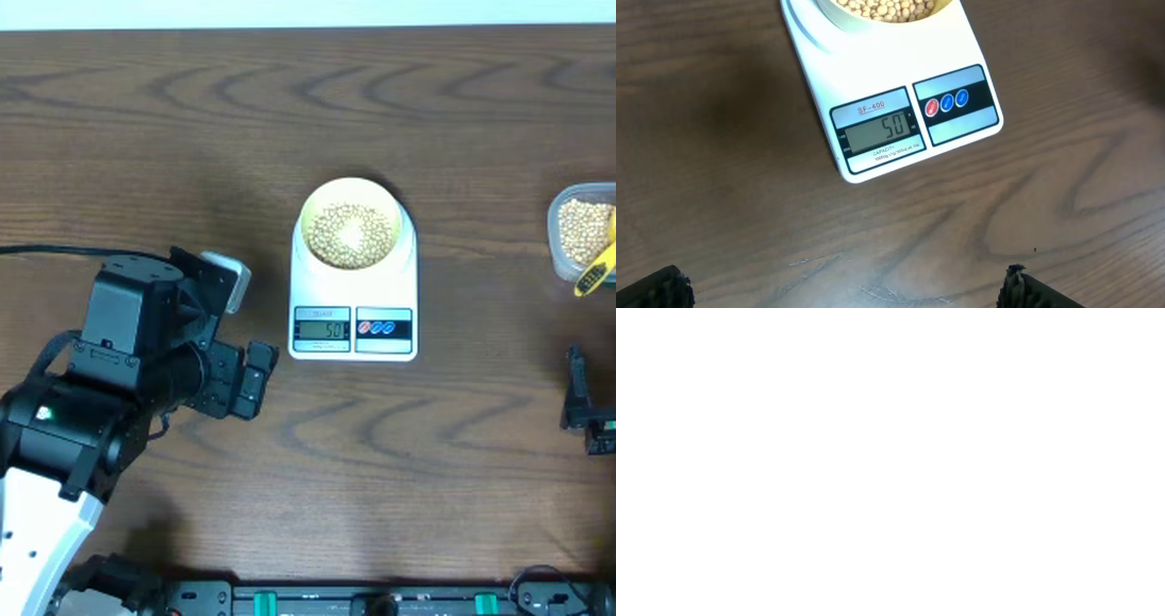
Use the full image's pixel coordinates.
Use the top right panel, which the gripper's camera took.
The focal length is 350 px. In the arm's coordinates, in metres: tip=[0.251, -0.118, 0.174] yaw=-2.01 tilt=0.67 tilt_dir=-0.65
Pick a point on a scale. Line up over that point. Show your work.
Scale: pixel (889, 97)
Going straight down, the gripper lands at: (811, 257)
Offset right in the image ≈ 0.057 m
Offset up in the image ≈ 0.127 m
Image right, in the arm's axes = (cos(yaw), sin(yaw)) = (cos(-2.01), sin(-2.01)) = (-0.425, -0.905)
Image up, in the arm's axes = (-sin(yaw), cos(yaw)) = (0.905, -0.425)
Move = offset right * image right + offset up * image up = 0.057 * (-0.425, -0.905) + 0.127 * (0.905, -0.425) = (0.091, -0.106) m
New position = tip + move = (0.251, -0.118) + (0.091, -0.106) = (0.342, -0.224) m
Length of the move = sqrt(0.091^2 + (-0.106)^2) = 0.140 m
Lined up before moving (within 0.02 m)? 0.140 >= 0.02, so no
